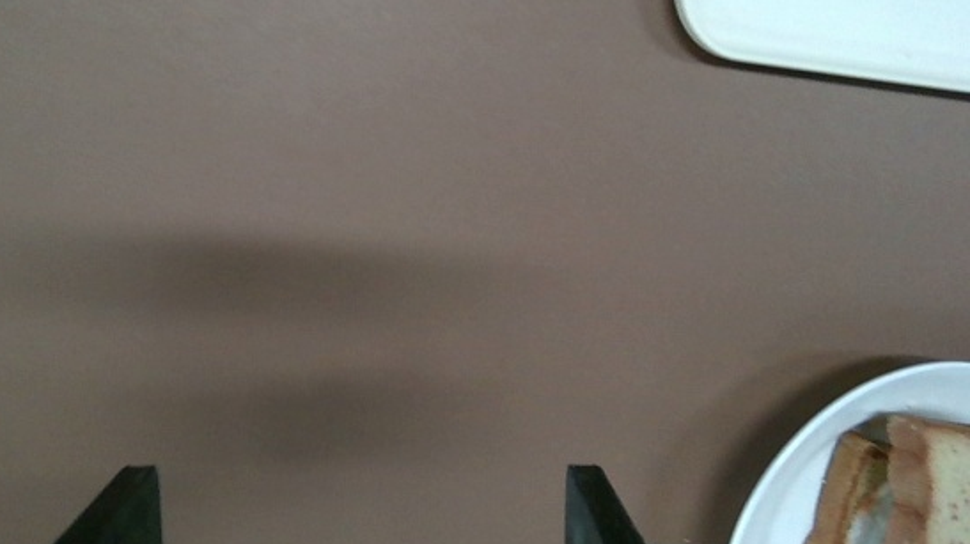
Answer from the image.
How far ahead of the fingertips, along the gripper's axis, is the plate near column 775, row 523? Something like 18.5 centimetres.
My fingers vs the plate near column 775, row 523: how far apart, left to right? Close to 20.3 centimetres right.
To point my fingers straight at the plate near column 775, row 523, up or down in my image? Should be down.
